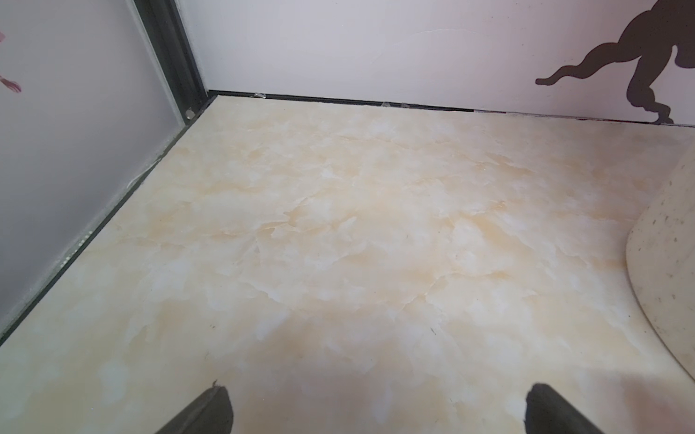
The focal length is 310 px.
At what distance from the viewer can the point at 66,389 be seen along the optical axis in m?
0.18

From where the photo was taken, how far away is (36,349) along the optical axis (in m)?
0.20

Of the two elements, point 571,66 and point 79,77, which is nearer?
point 79,77

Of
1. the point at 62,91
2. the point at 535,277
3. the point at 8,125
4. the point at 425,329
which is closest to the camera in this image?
the point at 425,329

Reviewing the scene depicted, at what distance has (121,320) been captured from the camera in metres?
0.21

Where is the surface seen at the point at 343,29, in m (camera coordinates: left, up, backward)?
(0.002, 0.211, -0.386)

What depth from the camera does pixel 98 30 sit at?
13.13 inches

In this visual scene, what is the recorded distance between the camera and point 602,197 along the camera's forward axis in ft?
0.90

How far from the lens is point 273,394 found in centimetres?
17.7

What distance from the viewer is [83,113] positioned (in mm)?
321

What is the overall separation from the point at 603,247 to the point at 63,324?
384mm

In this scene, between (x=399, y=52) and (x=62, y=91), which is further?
(x=399, y=52)

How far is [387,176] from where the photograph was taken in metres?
0.30

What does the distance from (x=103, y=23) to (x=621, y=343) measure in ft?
1.67

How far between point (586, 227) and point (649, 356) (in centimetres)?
10.3

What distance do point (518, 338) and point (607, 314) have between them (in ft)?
0.23

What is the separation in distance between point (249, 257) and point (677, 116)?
1.813 feet

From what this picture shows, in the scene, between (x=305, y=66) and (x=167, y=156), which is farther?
(x=305, y=66)

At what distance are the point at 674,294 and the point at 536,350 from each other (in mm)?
87

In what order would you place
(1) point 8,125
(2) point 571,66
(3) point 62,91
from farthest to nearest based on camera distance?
(2) point 571,66, (3) point 62,91, (1) point 8,125

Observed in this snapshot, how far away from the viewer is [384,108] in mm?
392

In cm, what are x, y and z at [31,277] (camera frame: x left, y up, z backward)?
(25.9, -4.7, -28.4)

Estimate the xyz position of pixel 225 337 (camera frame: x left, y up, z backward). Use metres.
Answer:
(0.075, -0.070, -0.201)
